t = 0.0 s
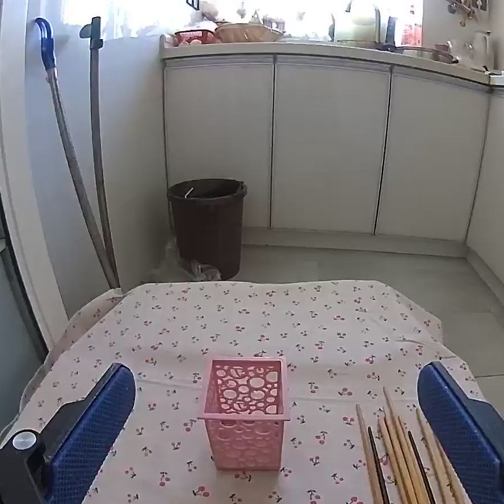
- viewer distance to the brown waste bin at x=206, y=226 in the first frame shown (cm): 104.3
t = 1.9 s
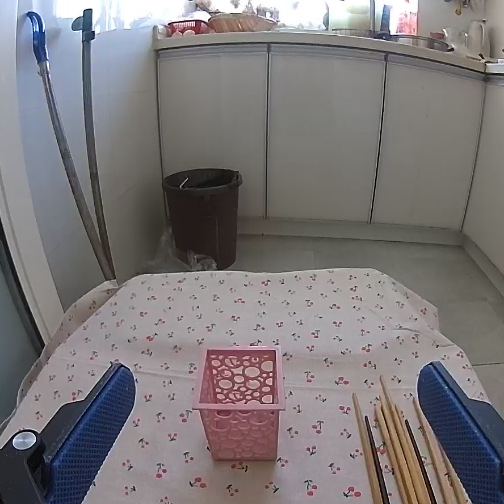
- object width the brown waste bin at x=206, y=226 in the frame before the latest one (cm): 22.2
